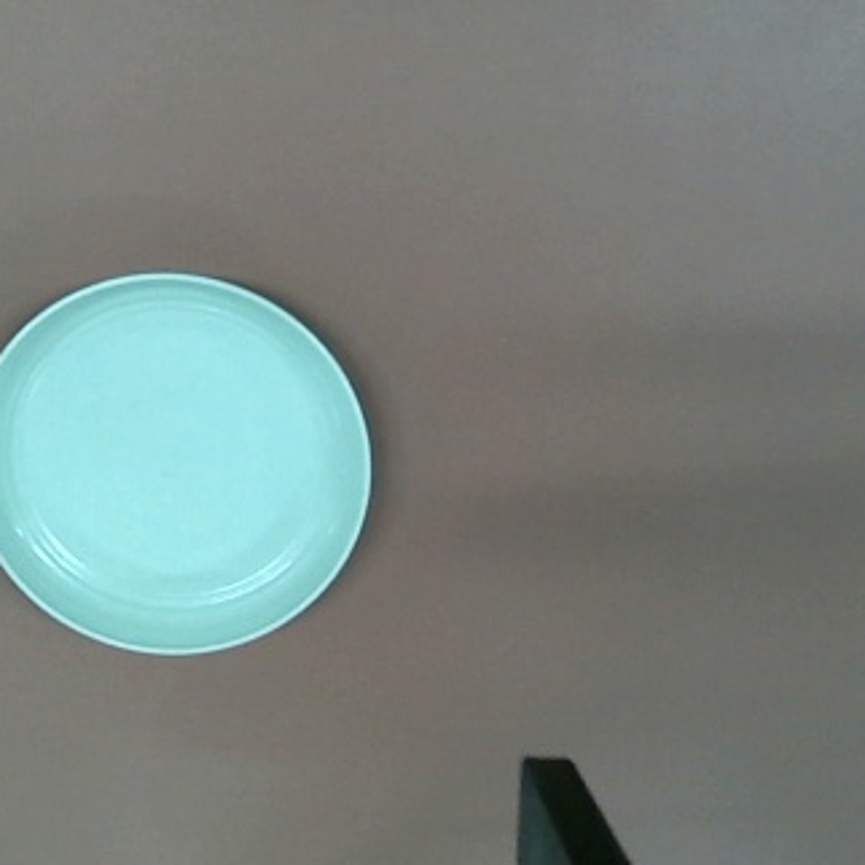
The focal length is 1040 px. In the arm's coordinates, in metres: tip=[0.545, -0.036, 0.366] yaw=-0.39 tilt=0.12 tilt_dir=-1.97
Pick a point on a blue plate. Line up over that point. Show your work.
Blue plate: pixel (167, 439)
Going straight down, the gripper lands at: (262, 348)
Offset right in the picture ≈ -0.048 m
Offset up in the picture ≈ -0.047 m
Picture right, in the arm's axes = (cos(yaw), sin(yaw)) = (cos(-0.39), sin(-0.39)) = (0.925, -0.380)
Picture up, in the arm's axes = (-sin(yaw), cos(yaw)) = (0.380, 0.925)
Move = offset right × picture right + offset up × picture up = -0.048 × (0.925, -0.380) + (-0.047) × (0.380, 0.925) = (-0.062, -0.025) m
New position = tip + move = (0.545, -0.036) + (-0.062, -0.025) = (0.483, -0.061) m
Distance to move = √((-0.062)² + (-0.025)²) = 0.067 m
Lined up to begin with (within 0.02 m)? 0.067 ≥ 0.02, so no
